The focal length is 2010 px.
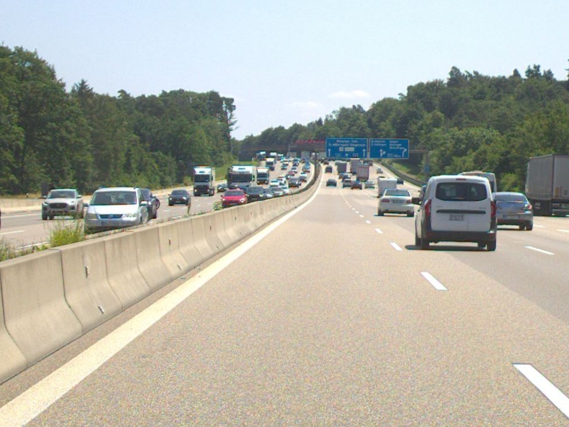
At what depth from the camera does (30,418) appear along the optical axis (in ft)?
41.4

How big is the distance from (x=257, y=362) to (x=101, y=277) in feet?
14.6

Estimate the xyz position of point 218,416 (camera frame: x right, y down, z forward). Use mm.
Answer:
(-420, 1286, 12865)

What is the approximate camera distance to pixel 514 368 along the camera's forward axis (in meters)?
16.4

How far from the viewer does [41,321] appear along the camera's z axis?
16679 mm

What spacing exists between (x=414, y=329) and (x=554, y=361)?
355 centimetres

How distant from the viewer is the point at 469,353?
699 inches

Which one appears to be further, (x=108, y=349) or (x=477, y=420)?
(x=108, y=349)

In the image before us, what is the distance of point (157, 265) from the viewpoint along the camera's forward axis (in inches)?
1046

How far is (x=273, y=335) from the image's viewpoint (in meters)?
19.4

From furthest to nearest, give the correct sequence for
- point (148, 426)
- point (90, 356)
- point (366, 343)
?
point (366, 343) → point (90, 356) → point (148, 426)

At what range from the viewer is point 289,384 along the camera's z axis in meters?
14.9

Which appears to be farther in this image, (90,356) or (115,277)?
(115,277)

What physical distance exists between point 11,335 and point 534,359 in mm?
4705

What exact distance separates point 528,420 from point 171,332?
23.5 feet

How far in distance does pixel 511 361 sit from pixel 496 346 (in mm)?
1391

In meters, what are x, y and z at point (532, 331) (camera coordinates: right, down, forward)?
(2.53, 1.19, 20.38)

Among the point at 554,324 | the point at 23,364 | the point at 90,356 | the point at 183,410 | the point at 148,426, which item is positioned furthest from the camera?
the point at 554,324

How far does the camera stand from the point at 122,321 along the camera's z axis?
2091cm

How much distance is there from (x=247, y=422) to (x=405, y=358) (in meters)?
4.84

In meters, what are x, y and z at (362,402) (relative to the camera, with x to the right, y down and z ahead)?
(0.54, 1.29, 13.79)

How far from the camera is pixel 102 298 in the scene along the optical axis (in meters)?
20.5

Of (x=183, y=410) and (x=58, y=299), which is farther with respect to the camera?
(x=58, y=299)
